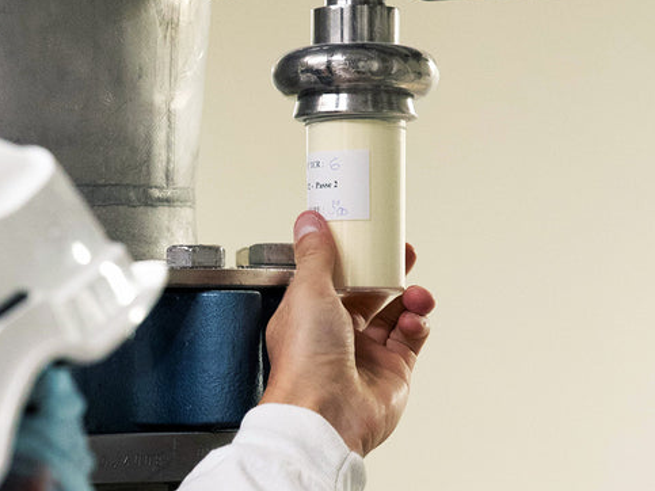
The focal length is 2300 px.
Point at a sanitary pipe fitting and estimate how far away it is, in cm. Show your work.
Pixel: (355, 80)
Edges: (273, 80), (437, 77)
Apparent size = sqrt((437 - 273)^2 + (80 - 77)^2) = 164 px
Physical size ≈ 10.0 cm
Distance from the camera = focal length * physical size / apparent size = 2300 * 10.0 / 164 = 140.2 cm
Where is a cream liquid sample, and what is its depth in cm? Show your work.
Pixel: (361, 195)
Edges: (346, 117), (377, 288)
Apparent size = sqrt((377 - 346)^2 + (288 - 117)^2) = 174 px
Physical size ≈ 10.5 cm
Distance from the camera = focal length * physical size / apparent size = 2300 * 10.5 / 174 = 138.8 cm
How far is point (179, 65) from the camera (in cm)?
151.2
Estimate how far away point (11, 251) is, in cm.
97.0
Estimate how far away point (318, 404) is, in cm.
134.2
